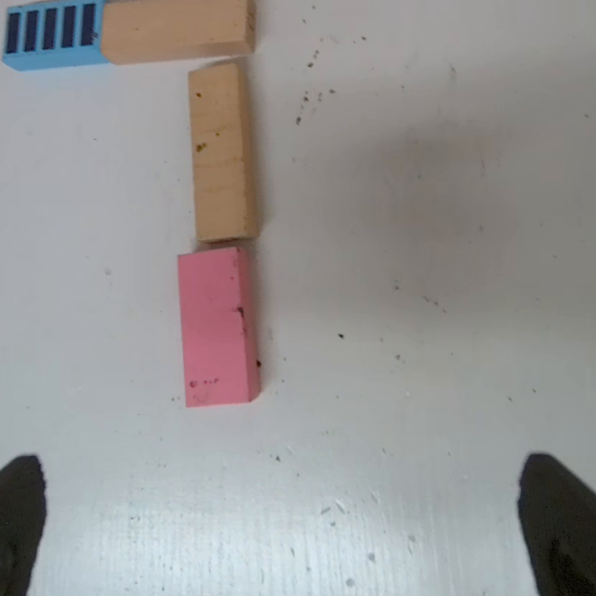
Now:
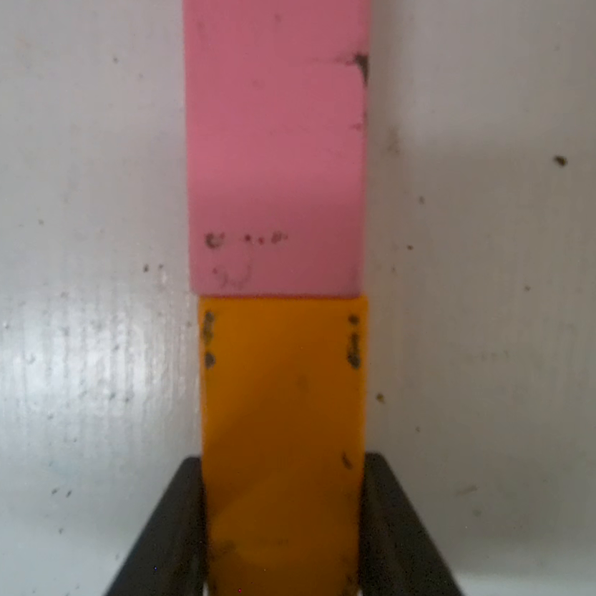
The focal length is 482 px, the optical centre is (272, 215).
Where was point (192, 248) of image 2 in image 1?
[186, 388]
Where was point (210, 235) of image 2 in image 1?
[191, 382]
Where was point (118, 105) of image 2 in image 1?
[162, 333]
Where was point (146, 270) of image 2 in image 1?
[175, 406]
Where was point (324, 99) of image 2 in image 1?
[230, 327]
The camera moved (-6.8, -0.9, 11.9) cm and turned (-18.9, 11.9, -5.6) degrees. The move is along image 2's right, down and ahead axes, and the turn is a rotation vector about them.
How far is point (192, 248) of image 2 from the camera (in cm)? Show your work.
In image 1: (186, 388)
Lens distortion: small, but non-square pixels can throw off triangulation
Depth by eye ≈ 7.9 cm
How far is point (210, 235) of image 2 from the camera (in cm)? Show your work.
In image 1: (191, 382)
Lens distortion: small, but non-square pixels can throw off triangulation
Depth by eye ≈ 7.9 cm
